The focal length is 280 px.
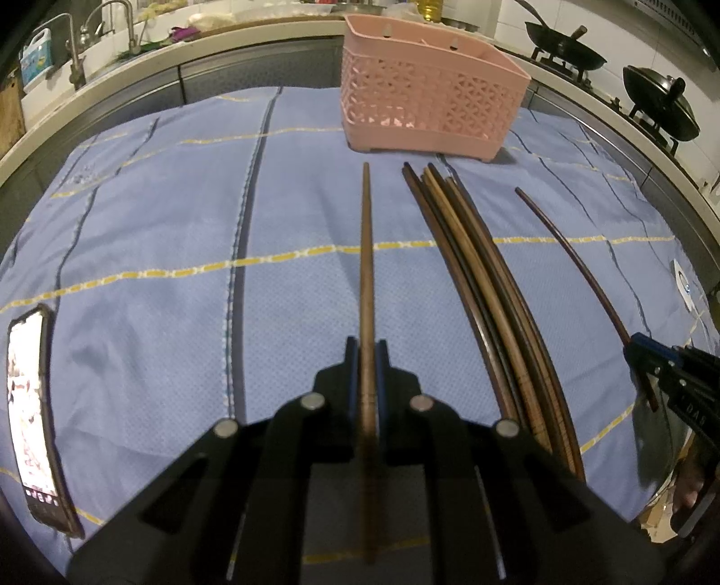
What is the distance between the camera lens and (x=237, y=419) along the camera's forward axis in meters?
0.101

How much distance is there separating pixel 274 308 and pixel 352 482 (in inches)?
3.52

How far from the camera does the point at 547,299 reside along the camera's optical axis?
160 millimetres

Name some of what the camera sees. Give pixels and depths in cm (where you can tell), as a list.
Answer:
- brown wooden chopstick [367,251]: 15.6 cm
- phone [32,405]
- pink lattice basket [423,90]: 17.6 cm

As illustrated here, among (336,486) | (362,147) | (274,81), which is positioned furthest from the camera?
(274,81)

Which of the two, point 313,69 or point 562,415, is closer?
point 562,415

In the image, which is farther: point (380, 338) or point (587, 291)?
point (587, 291)

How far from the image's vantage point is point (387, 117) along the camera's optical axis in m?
0.195

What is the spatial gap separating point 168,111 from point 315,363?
0.419m

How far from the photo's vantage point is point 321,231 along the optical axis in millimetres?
163

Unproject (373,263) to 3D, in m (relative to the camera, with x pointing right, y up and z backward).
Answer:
(0.005, 0.012, -0.155)

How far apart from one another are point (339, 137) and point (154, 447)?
0.875 feet

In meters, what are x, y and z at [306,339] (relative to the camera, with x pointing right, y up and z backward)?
(-0.027, -0.026, -0.126)

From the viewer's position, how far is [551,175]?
0.259 m

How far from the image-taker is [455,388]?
122 millimetres

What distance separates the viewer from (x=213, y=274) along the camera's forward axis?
0.137 m

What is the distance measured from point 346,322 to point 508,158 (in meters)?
0.262

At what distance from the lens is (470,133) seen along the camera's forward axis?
8.45 inches
